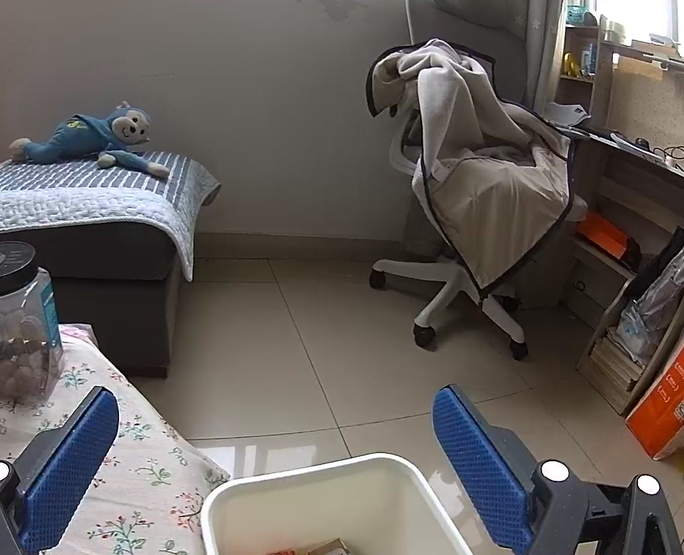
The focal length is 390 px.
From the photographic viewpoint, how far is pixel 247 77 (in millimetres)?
1046

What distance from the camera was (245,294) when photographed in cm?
110.7

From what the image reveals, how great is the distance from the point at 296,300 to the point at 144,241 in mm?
611

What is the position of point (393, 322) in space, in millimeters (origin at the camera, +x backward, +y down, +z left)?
(-1134, 130, -152)

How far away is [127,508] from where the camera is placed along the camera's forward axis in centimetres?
25.3

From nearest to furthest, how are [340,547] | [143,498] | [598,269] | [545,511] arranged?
[545,511], [143,498], [340,547], [598,269]

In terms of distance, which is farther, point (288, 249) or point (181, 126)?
point (288, 249)

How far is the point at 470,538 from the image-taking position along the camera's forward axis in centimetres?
55.4

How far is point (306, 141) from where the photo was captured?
1208mm

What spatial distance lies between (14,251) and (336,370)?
0.73 m

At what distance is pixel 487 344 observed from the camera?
112.9cm

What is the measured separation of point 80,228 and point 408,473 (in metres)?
0.58

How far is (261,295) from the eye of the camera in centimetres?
112.5

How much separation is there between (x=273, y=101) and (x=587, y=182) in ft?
3.81

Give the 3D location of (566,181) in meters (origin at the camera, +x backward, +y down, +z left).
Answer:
(-0.905, -0.254, -0.617)

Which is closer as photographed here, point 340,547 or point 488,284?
point 340,547

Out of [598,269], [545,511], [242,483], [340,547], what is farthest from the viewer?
[598,269]

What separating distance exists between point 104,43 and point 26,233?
73.3 centimetres

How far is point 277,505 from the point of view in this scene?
1.106ft

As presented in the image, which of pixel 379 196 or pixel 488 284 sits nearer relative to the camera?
pixel 488 284

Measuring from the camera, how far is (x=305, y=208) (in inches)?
51.98

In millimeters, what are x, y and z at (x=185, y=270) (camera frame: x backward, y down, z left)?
(-619, -12, 263)

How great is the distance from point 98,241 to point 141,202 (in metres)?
0.10
